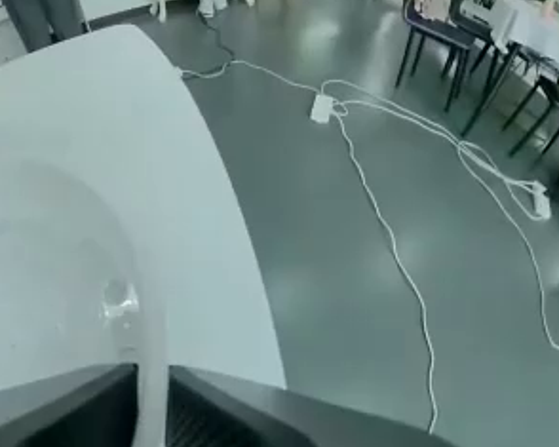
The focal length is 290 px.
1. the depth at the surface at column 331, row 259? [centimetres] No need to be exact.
~102 centimetres.
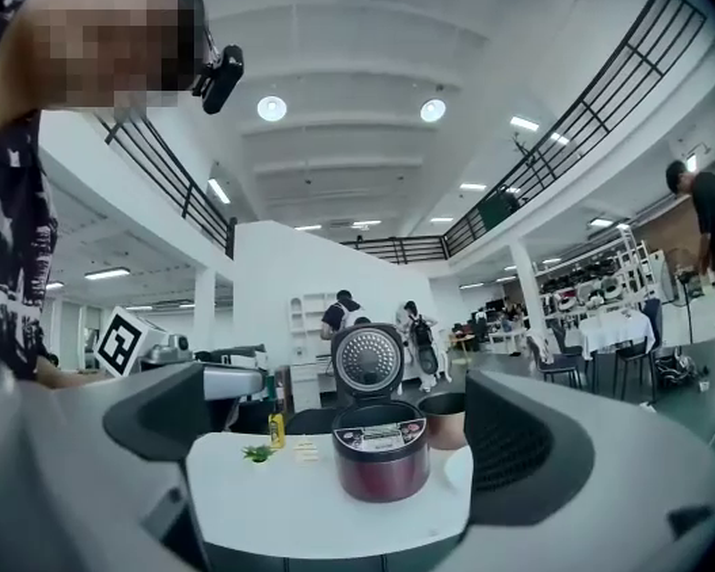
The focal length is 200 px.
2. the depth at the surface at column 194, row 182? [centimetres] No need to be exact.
~242 centimetres.
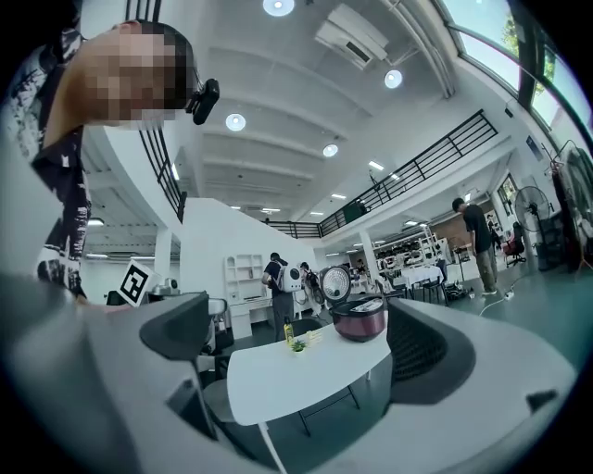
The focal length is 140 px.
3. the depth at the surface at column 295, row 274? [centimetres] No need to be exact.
~203 centimetres.
